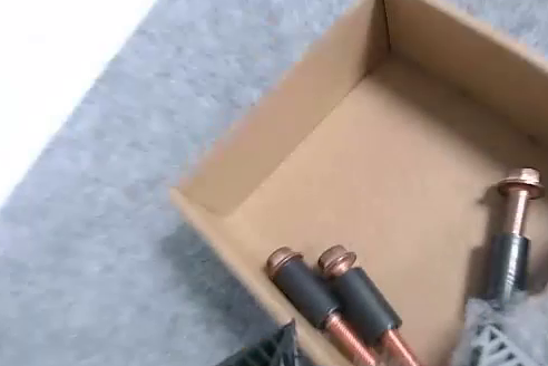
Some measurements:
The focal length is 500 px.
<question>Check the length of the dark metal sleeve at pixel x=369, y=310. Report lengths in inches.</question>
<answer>Around 1.3in</answer>
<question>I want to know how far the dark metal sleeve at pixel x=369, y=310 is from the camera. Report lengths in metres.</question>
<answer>Around 0.228m</answer>
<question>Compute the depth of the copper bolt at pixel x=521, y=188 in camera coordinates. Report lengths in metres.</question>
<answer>Around 0.225m</answer>
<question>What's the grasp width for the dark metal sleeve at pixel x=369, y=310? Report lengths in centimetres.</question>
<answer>Around 1.9cm</answer>
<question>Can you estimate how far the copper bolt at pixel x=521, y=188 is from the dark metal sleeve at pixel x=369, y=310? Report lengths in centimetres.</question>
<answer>Around 8.8cm</answer>
